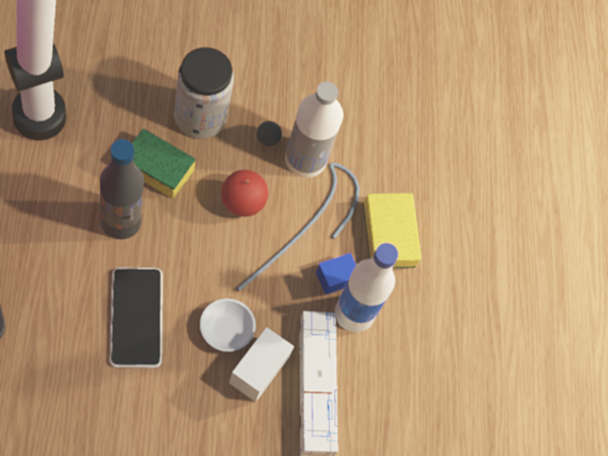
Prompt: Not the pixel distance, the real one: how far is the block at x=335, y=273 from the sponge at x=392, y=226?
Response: 0.12 m

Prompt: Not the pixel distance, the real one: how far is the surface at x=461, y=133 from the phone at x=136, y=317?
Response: 0.60 m

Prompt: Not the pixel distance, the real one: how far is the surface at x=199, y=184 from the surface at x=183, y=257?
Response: 0.12 m

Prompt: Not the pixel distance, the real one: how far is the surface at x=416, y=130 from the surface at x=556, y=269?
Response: 0.31 m

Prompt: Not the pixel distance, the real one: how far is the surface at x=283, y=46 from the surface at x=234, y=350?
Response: 0.53 m

